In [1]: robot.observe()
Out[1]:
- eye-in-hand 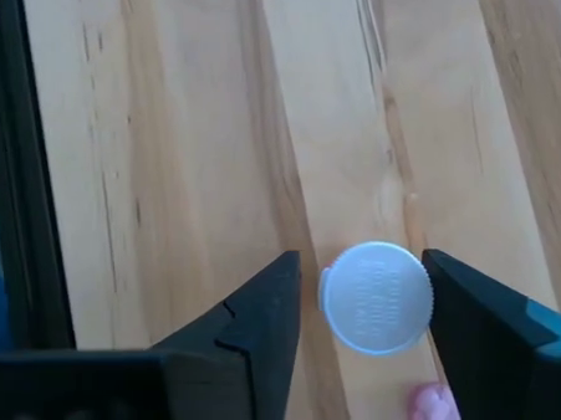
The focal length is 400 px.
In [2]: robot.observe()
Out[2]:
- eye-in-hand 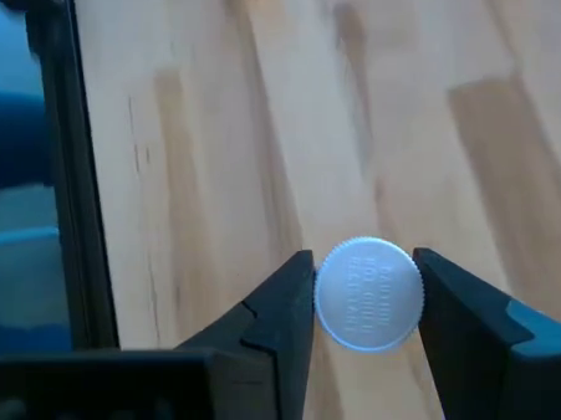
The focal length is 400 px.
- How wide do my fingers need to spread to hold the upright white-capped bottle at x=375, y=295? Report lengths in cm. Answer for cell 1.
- 2.5 cm
